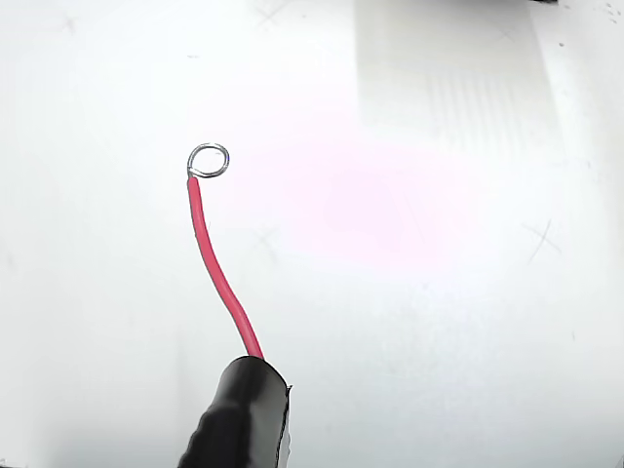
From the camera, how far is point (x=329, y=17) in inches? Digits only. 12.1
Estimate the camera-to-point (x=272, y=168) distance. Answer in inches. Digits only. 10.7
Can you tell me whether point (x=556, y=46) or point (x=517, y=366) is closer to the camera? point (x=517, y=366)
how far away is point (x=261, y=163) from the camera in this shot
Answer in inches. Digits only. 10.7
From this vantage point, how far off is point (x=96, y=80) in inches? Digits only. 11.4
